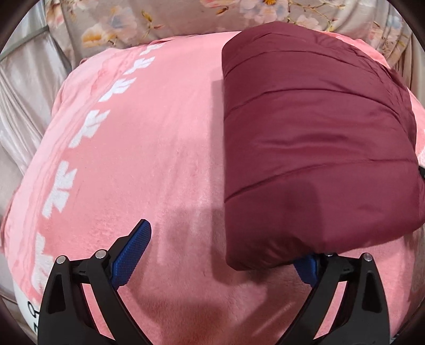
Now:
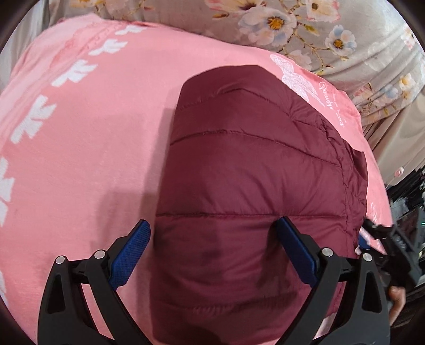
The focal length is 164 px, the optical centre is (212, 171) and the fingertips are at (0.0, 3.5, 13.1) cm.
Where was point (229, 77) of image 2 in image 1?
[256, 32]
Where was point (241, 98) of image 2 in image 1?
[273, 42]
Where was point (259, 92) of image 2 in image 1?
[285, 33]
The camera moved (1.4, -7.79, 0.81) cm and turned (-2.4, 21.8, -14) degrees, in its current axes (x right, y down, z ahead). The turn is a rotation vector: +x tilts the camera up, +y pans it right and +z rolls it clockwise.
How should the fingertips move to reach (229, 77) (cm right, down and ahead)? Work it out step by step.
In image 1: (256, 32)
Lens distortion: too large to triangulate
Estimated depth ≈ 16.1 cm
Right of the camera ≈ 1.9 cm
Down from the camera ≈ -10.5 cm
From the fingertips = (right, down, depth) − fingertips = (1.9, -10.5, 16.1) − (0.0, 3.5, 13.1) = (1.9, -14.0, 3.0) cm
Between the fingers? no
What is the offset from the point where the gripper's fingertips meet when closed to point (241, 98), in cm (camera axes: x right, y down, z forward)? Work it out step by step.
In image 1: (273, 42)
Lens distortion: too large to triangulate
Estimated depth ≈ 14.1 cm
Right of the camera ≈ 2.7 cm
Down from the camera ≈ -6.9 cm
From the fingertips = (right, down, depth) − fingertips = (2.7, -6.9, 14.1) − (0.0, 3.5, 13.1) = (2.7, -10.4, 1.0) cm
Between the fingers? no
